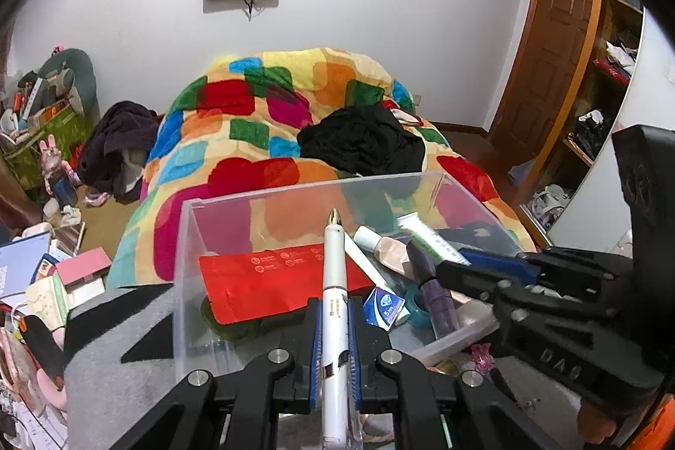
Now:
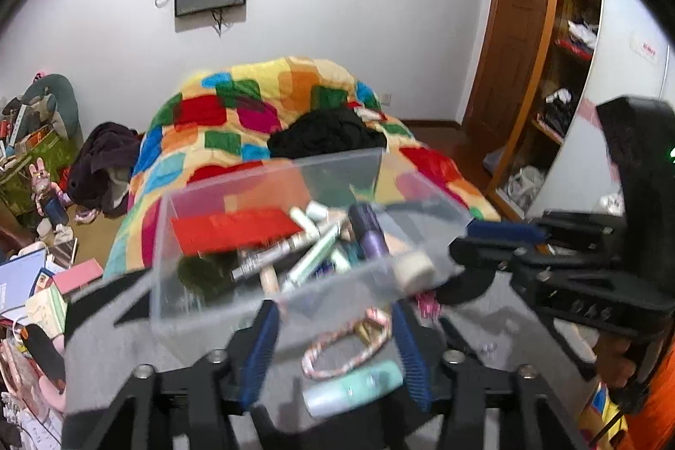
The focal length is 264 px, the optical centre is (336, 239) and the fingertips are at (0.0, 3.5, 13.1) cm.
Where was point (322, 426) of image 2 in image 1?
out of view
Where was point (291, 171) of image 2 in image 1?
[332, 187]
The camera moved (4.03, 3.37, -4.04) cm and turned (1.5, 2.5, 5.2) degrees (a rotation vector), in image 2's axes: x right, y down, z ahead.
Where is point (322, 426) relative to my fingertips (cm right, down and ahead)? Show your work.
Match in image 1: out of view, so can't triangulate
Estimated depth ≈ 14.7 cm
Right of the camera ≈ -1.0 cm
Down from the camera ≈ 12.8 cm
From the fingertips = (right, down, depth) - fingertips = (-1.0, 12.8, 14.7) - (0.0, 3.5, 13.1) = (-1.0, 9.3, 1.6) cm
Would closing now pinch that exact spot? no
